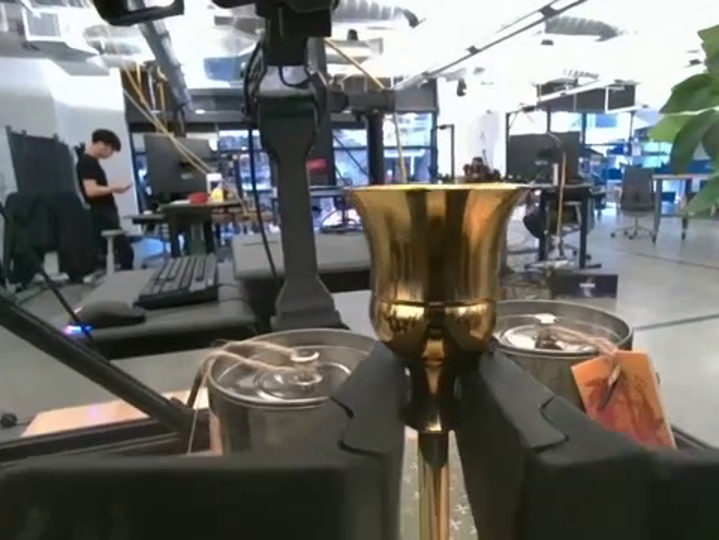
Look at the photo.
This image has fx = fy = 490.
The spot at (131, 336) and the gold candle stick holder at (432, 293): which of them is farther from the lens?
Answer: spot at (131, 336)
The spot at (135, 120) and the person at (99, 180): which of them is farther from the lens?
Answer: spot at (135, 120)
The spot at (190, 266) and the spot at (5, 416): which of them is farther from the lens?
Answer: spot at (5, 416)
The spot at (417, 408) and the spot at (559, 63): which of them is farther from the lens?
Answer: spot at (559, 63)
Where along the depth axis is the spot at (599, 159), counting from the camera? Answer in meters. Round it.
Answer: 4.8
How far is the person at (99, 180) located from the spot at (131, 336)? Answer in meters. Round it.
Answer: 3.3
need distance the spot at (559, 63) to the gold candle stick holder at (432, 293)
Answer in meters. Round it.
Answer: 5.3
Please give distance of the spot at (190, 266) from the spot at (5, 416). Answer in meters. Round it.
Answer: 1.7
